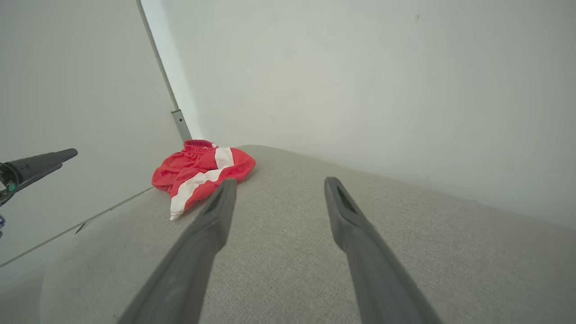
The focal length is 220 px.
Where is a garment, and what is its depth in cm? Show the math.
Pixel: (198, 173)
Edge pixels: (162, 190), (235, 148)
Apparent size = √((235 - 162)² + (190 - 148)²) = 84 px
True size ≈ 17.1 cm
Depth = focal length · true size / apparent size = 220 · 17.1 / 84 = 44.8 cm
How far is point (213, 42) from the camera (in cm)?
75.7
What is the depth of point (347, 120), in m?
0.554
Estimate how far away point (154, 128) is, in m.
0.974
